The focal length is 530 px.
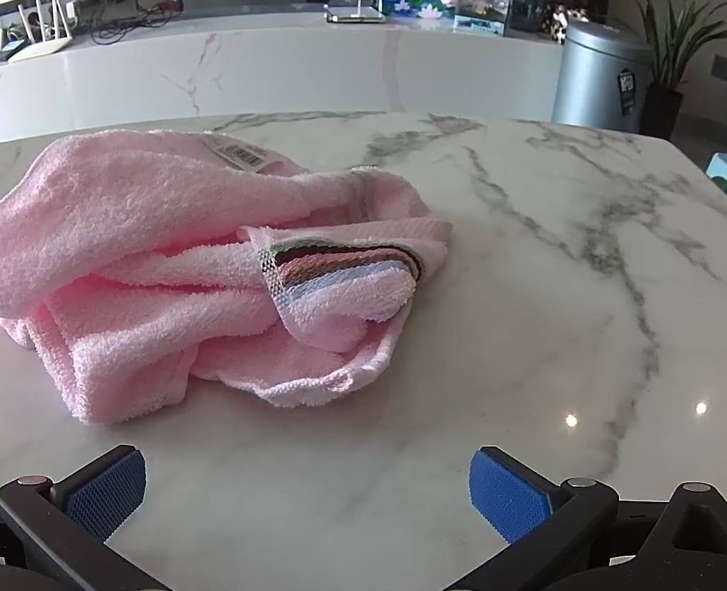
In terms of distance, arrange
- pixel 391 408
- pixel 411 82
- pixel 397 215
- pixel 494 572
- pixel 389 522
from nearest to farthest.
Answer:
1. pixel 494 572
2. pixel 389 522
3. pixel 391 408
4. pixel 397 215
5. pixel 411 82

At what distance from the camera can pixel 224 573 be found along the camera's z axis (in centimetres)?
14.9

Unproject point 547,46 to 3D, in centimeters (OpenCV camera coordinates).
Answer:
(51.8, -68.8, 129.1)

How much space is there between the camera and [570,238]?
1.046 feet

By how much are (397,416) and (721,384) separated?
17.4cm

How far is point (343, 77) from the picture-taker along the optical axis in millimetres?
1342

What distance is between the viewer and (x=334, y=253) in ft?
0.69

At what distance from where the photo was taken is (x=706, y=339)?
0.25 m

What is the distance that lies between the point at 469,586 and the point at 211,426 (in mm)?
156

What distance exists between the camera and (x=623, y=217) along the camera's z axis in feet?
1.14

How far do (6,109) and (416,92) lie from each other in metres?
1.23

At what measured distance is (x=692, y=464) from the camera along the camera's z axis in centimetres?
18.9

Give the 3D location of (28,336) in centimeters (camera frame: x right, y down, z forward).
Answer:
(-16.1, 1.8, 21.9)

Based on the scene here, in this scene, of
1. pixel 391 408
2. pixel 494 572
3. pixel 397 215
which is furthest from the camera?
pixel 397 215

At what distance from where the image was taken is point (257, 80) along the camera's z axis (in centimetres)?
133.1

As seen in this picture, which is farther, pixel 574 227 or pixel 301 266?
pixel 574 227

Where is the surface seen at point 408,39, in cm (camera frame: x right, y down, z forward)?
(13.0, -67.8, 128.6)

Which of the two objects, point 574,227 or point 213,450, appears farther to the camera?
point 574,227

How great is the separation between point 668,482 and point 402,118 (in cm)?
37.4

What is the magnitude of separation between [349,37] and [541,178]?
1.08m

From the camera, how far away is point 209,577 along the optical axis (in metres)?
0.15

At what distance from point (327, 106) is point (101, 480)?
1.41m

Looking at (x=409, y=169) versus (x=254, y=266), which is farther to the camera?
(x=409, y=169)
